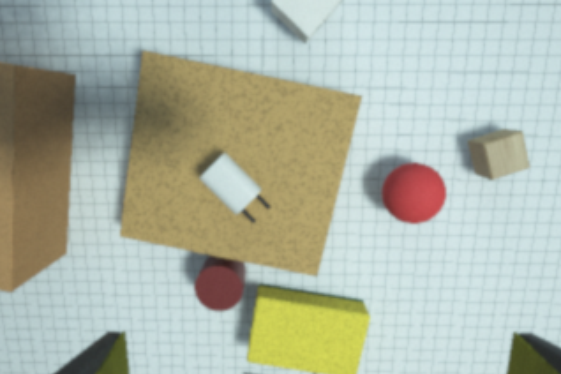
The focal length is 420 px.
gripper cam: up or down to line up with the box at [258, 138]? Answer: Up.
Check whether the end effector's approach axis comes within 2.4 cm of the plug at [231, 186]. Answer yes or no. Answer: No.
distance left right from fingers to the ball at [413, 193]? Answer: 11.1 cm right.
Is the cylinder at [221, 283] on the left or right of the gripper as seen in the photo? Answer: Left.
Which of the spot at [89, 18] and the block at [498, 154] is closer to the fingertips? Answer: The block at [498, 154].
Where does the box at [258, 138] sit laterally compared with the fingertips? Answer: 2.4 cm left.
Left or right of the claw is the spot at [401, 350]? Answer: Right.
